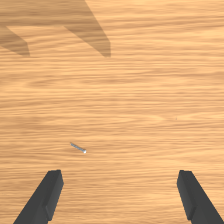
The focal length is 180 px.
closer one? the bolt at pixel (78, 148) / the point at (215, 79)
the point at (215, 79)
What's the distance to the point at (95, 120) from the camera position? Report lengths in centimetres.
22.5 cm
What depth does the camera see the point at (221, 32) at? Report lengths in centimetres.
16.9 cm
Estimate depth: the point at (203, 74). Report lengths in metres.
0.190 m
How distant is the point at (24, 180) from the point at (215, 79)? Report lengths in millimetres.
302 mm
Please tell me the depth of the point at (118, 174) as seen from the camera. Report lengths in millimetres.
268 mm
